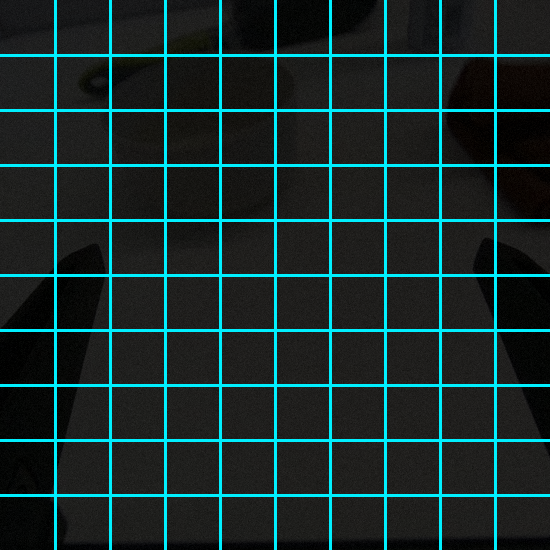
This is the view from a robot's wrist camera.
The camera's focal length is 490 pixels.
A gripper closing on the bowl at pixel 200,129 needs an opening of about 10 centimetres.
